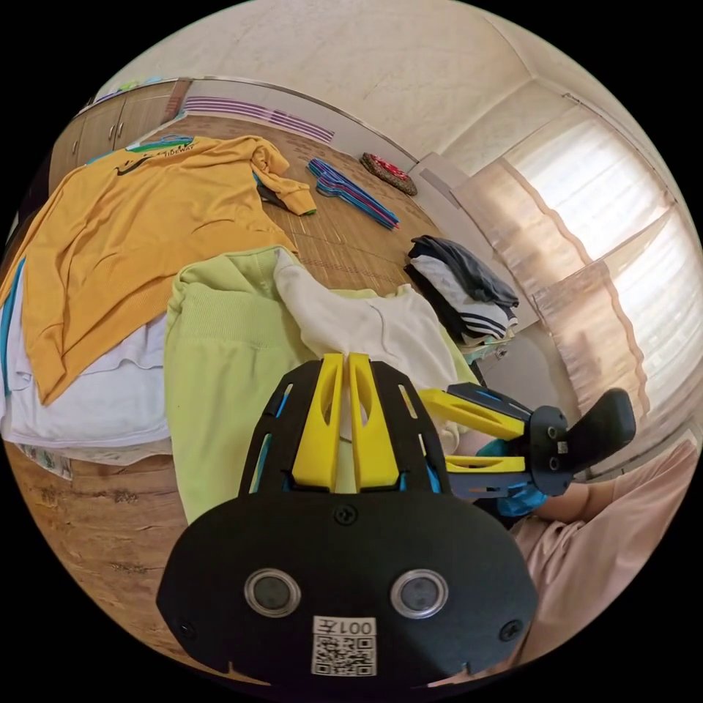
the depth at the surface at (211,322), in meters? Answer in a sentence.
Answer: The distance from the camera to the surface at (211,322) is 0.165 meters.
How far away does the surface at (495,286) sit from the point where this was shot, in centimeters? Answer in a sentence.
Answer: From the viewpoint of this photo, the surface at (495,286) is 44.9 centimeters away.
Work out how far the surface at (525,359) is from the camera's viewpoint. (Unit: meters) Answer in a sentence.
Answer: From where the picture was taken, the surface at (525,359) is about 1.316 meters away.
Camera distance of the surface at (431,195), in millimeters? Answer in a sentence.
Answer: Looking through the camera, the surface at (431,195) is about 1533 millimeters away.
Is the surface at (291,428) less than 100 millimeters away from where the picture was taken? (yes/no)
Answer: yes
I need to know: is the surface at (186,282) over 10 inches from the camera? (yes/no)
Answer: no
